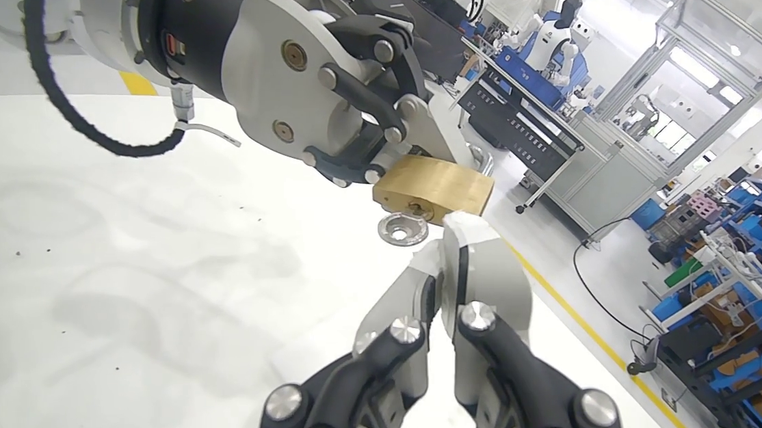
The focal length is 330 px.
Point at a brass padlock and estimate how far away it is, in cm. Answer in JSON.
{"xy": [434, 187], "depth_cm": 17.2}
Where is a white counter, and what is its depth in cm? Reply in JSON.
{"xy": [123, 316], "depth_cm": 23.8}
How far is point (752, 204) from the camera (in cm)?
376.3
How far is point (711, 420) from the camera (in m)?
2.061
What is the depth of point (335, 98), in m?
0.165
